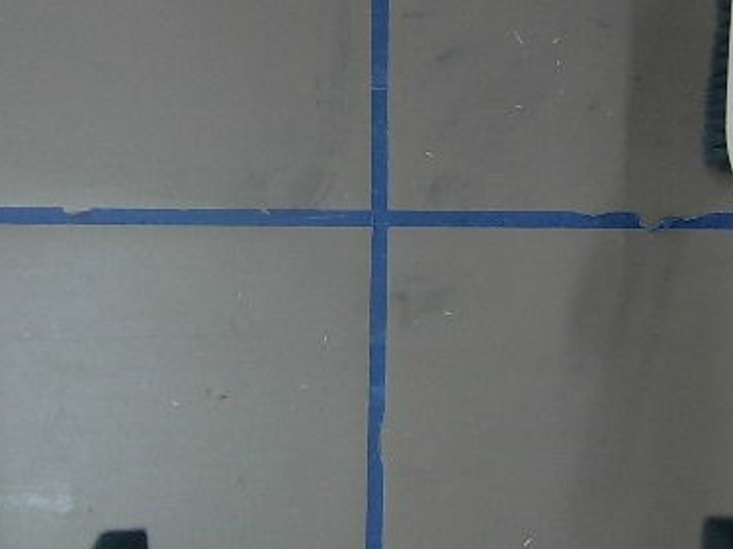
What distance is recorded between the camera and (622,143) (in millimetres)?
531

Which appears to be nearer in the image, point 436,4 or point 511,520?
point 436,4

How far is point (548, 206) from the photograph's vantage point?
53.7cm

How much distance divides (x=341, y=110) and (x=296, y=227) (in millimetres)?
75

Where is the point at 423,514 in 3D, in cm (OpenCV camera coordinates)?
(3.4, 14.5, 56.1)

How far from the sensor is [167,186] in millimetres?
538

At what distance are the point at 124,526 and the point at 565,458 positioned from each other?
0.893 feet

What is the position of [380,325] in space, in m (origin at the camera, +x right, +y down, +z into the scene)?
(0.008, 0.030, 0.547)

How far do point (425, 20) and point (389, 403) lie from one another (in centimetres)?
22.9

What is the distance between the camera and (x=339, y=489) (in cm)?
56.0

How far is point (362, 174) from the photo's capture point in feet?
1.757

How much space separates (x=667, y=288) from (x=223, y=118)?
0.281m

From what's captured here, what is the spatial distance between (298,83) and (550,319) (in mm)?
205

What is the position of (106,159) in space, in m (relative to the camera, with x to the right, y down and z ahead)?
(-0.155, -0.069, 0.537)

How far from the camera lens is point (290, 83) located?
20.84 inches

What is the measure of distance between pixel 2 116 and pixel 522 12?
31.4 cm

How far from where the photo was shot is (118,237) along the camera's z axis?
1.780 feet

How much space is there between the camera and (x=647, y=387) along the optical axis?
54.9 cm

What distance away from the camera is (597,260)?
1.773 ft
